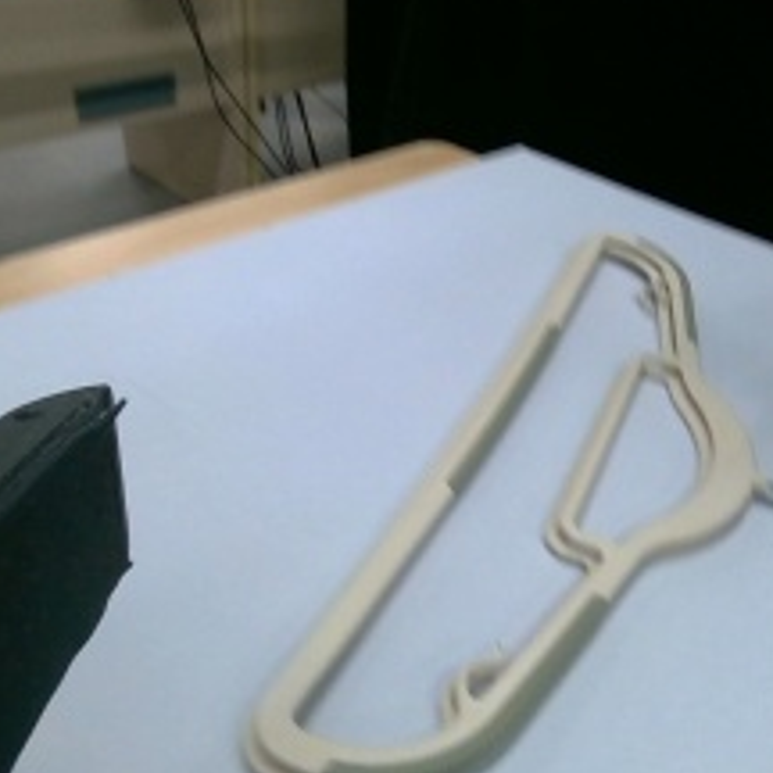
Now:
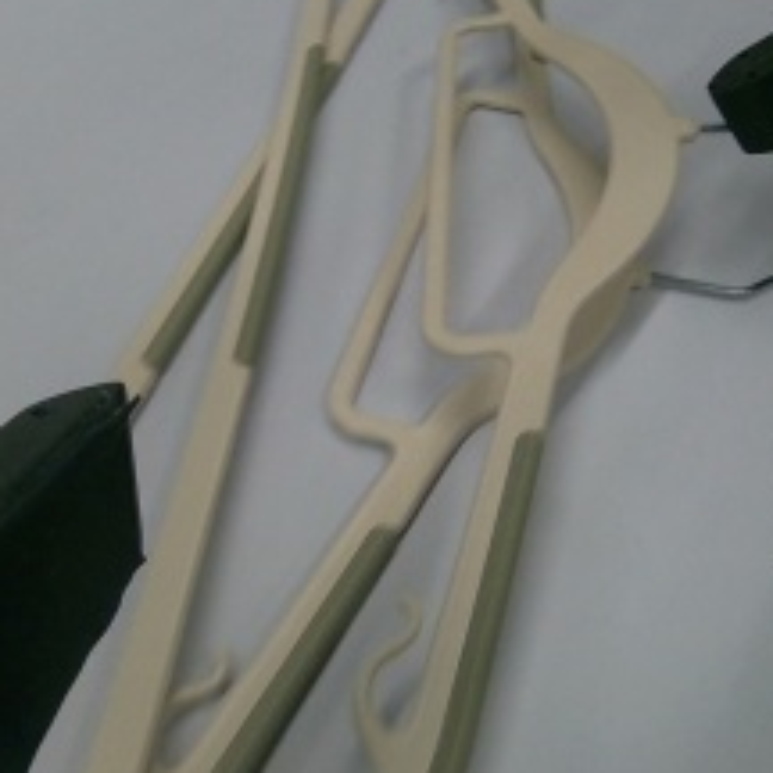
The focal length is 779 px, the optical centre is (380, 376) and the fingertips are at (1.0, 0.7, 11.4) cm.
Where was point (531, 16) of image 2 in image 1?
[687, 343]
